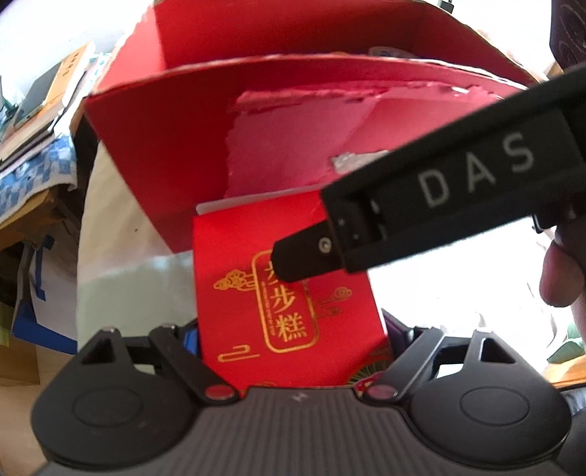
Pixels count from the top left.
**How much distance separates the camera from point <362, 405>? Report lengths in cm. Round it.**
5

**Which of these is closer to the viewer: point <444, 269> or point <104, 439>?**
point <104, 439>

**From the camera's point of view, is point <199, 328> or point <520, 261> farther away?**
point <520, 261>

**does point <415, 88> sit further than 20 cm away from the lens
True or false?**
False.

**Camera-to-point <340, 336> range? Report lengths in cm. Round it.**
11

